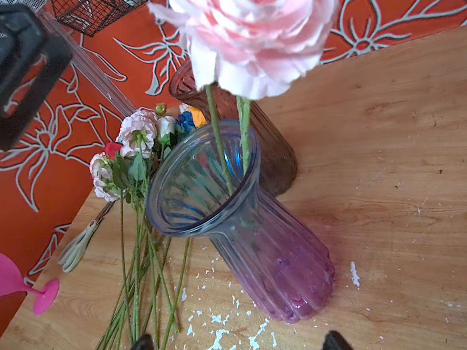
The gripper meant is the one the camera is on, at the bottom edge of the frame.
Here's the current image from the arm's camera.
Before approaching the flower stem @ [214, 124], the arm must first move 0.6 inches to the left and 1.3 inches up.
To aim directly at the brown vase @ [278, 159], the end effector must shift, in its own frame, down.
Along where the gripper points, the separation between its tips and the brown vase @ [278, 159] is 13.0 inches.
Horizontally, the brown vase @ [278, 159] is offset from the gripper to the right.
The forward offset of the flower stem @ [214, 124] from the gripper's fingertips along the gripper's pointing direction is 5.5 inches.
